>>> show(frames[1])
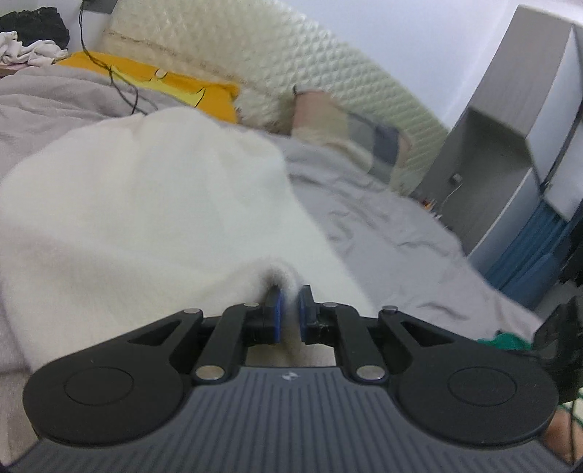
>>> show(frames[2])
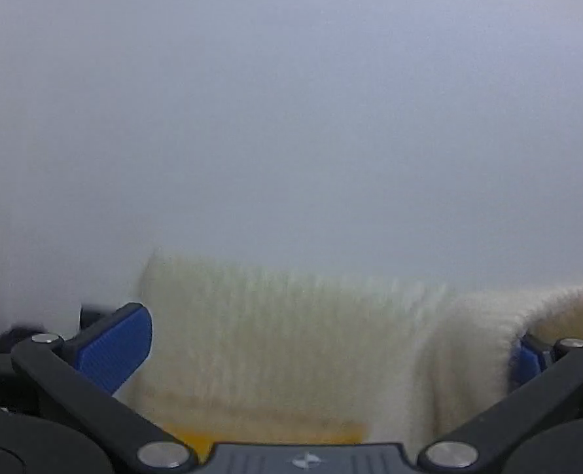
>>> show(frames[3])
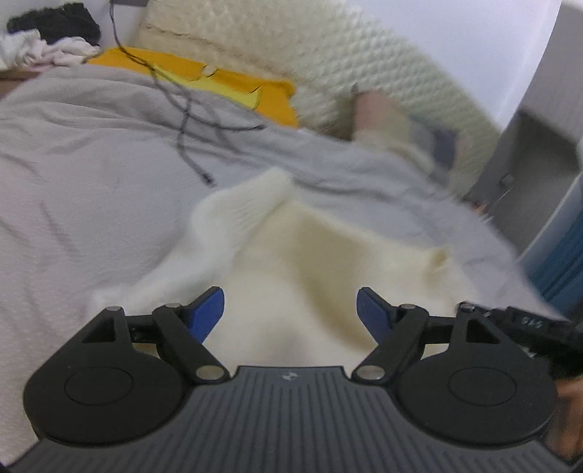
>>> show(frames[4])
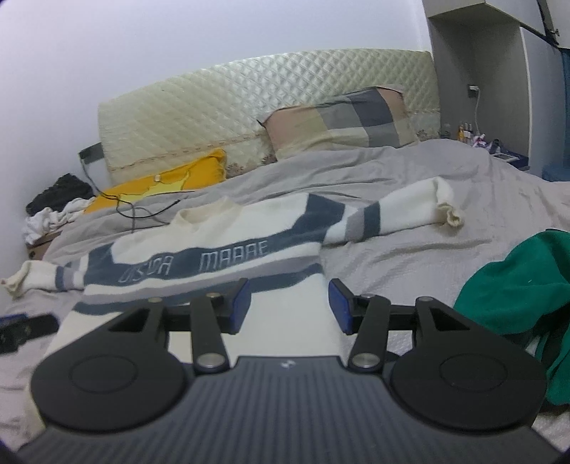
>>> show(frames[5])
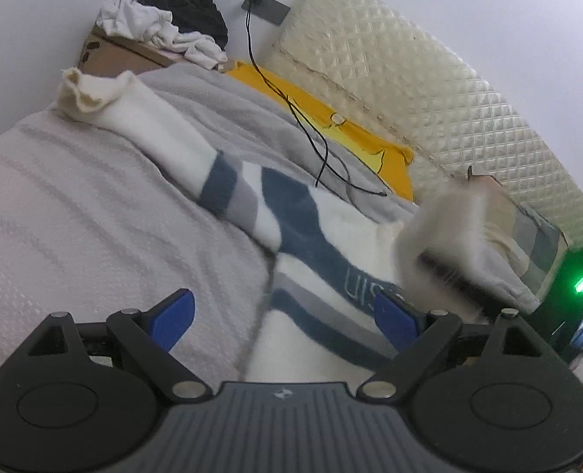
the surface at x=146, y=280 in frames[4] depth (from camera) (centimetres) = 42.9
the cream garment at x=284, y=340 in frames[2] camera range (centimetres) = 121.1
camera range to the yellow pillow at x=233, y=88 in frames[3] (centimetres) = 64.1
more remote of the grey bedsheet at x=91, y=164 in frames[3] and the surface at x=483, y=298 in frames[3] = surface at x=483, y=298 in frames[3]
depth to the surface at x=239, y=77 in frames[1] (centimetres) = 90.8
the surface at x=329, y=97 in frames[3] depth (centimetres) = 91.8
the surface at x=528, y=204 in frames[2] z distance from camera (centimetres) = 126.5
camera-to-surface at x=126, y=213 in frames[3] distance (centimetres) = 24.5
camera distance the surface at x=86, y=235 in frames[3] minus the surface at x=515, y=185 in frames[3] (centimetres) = -116.7
